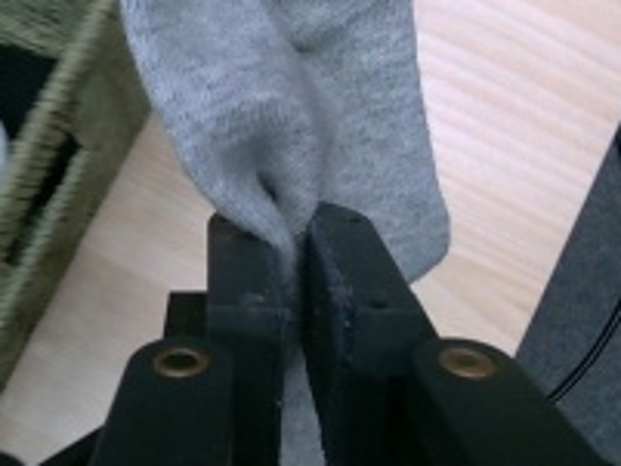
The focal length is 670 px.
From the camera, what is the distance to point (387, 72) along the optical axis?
0.129 metres

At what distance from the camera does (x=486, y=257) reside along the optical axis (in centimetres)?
31.3

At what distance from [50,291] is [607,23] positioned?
0.912 ft

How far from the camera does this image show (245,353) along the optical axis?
0.264 ft

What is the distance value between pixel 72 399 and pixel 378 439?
23.6cm

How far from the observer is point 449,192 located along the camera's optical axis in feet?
1.024

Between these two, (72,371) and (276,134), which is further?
(72,371)

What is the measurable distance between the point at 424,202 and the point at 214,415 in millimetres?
91

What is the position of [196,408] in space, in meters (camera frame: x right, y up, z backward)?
(-0.011, -0.017, -0.066)

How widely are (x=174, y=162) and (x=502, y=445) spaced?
249mm

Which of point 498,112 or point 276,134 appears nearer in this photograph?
point 276,134

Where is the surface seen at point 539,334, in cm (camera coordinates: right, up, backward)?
(33.1, -14.9, -104.3)

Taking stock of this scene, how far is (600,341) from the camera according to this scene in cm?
104.7

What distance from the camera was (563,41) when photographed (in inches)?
12.65

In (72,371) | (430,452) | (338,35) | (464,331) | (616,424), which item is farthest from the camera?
(616,424)

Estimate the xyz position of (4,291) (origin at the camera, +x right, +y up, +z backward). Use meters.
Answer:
(-0.107, -0.021, -0.224)

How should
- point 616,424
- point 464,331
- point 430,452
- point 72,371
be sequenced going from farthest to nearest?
point 616,424, point 464,331, point 72,371, point 430,452

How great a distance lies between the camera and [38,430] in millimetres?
283

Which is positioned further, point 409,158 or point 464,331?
point 464,331

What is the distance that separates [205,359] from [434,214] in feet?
0.283

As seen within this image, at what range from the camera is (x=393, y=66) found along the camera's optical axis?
129 millimetres

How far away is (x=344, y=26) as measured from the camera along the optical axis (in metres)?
0.123

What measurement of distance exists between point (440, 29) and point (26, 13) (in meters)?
0.187
